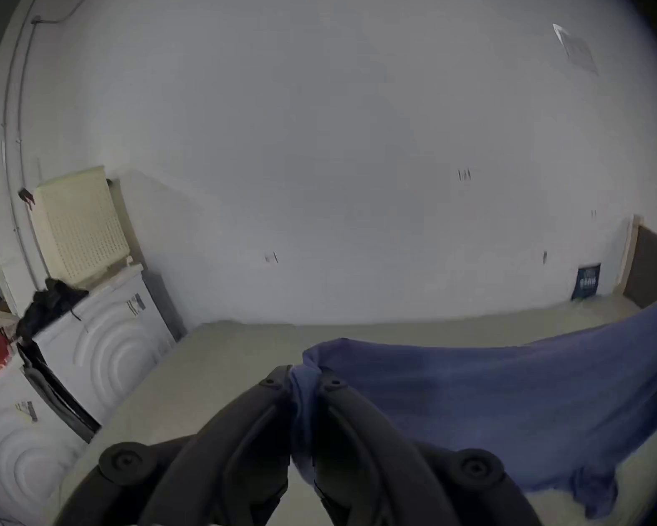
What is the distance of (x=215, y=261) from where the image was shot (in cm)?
84.7

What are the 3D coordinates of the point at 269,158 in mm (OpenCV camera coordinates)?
(-172, -319, 661)

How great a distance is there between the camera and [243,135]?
0.64 m

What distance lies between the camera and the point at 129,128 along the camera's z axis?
66.2 cm

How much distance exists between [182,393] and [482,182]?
109.6 centimetres

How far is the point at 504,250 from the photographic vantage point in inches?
25.03

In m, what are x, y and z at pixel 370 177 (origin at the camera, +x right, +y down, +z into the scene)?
(0.120, -0.240, 0.637)

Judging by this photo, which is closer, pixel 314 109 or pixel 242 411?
pixel 242 411

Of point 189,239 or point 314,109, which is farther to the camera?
point 189,239

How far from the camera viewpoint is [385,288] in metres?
0.76

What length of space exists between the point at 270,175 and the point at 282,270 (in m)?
0.32

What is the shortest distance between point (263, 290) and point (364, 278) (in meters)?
0.37

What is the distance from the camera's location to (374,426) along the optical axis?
0.207 feet

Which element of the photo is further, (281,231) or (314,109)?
(281,231)

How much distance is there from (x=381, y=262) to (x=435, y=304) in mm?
245

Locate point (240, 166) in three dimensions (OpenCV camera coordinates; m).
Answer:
(-0.275, -0.311, 0.684)

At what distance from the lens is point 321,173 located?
65.6 cm

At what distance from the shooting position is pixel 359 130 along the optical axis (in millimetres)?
589

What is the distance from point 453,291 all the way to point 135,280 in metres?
1.22

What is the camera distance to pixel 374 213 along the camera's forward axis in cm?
67.6

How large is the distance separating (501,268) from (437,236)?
26.5cm
